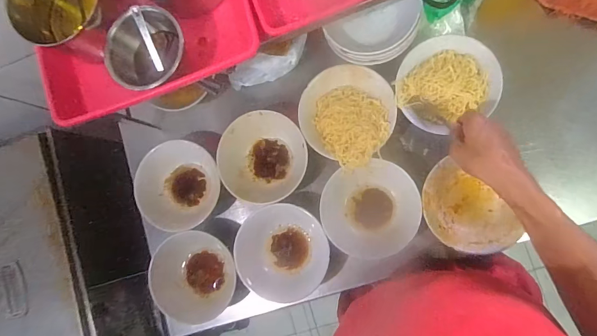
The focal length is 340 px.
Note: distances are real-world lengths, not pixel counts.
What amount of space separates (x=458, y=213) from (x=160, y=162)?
52.4 cm

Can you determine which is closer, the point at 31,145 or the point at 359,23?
the point at 359,23

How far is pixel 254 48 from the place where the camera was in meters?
0.47

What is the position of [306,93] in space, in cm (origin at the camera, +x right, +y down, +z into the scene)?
(1.5, -12.2, 56.9)

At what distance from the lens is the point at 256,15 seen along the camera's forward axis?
46.5 centimetres

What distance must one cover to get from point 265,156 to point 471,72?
0.37 m

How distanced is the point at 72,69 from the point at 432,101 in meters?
0.54

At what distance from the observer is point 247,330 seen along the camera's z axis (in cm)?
147.7

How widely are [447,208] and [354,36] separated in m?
0.32

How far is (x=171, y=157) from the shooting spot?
0.65m

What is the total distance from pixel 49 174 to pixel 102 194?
10.2 cm

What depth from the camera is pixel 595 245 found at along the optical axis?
33.1cm

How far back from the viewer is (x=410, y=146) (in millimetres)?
584

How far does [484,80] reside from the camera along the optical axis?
516mm

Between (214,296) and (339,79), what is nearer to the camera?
(339,79)

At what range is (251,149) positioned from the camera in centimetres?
62.7

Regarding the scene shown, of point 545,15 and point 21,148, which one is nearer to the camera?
point 545,15

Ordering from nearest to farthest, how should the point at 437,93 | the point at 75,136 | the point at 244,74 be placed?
the point at 437,93 < the point at 244,74 < the point at 75,136

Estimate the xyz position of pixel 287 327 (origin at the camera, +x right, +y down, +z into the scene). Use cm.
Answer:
(-4.1, 68.2, 144.9)

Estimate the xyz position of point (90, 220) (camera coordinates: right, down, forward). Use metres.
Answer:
(-0.438, 0.113, 0.767)

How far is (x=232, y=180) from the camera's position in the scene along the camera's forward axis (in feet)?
2.04

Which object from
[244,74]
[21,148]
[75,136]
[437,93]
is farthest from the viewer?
[21,148]

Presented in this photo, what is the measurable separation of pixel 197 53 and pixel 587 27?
616 mm
